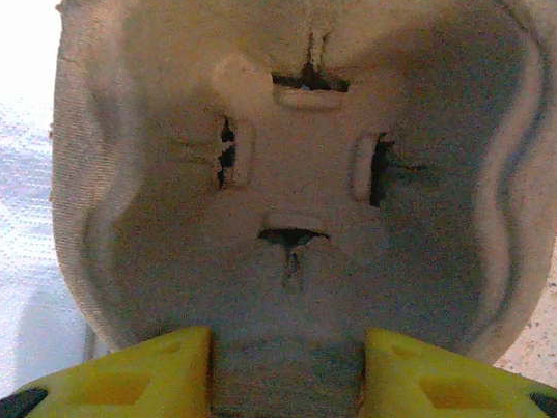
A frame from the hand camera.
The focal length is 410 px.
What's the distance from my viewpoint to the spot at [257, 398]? Approximately 8.7 centimetres
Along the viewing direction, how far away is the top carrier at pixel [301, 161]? Approximately 12.2 centimetres
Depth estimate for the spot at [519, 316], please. Approximately 8.6 centimetres
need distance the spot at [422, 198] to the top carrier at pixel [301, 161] Approximately 3.7 centimetres
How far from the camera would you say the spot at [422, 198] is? Approximately 10.2 centimetres
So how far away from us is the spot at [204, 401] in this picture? Approximately 8.5 centimetres
